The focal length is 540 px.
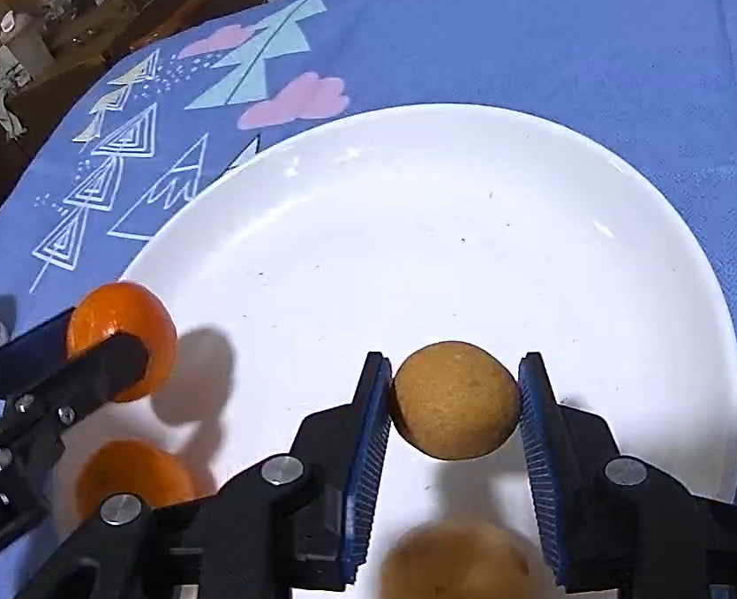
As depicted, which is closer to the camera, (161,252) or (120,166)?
(161,252)

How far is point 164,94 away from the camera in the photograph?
1.437 ft

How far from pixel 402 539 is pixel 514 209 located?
0.430 feet

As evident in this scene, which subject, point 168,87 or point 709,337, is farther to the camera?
point 168,87

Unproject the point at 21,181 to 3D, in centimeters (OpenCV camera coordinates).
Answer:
(-37.7, -10.9, 48.7)

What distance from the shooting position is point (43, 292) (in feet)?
1.152

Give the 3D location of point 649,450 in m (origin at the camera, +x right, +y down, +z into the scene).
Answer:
(0.079, 0.046, 0.139)

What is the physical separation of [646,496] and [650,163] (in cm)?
17.7

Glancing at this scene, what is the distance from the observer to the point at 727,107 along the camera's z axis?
19.9 centimetres

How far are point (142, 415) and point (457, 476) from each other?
144 millimetres

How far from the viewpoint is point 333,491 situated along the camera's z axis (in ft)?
0.263

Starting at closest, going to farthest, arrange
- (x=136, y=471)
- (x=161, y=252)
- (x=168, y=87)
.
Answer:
(x=136, y=471) → (x=161, y=252) → (x=168, y=87)

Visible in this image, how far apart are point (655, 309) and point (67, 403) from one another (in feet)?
0.600

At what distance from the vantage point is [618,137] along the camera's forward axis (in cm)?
21.7

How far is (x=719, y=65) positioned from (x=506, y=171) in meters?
0.136

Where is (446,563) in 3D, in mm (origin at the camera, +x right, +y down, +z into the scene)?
(17, 66, 123)

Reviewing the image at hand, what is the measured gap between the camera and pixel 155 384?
191 millimetres

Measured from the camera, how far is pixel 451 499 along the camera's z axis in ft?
0.535

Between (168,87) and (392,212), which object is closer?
(392,212)

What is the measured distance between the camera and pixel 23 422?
0.128 metres

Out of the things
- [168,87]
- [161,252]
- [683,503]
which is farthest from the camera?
[168,87]

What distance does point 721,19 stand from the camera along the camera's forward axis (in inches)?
8.94

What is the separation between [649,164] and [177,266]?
0.220 metres
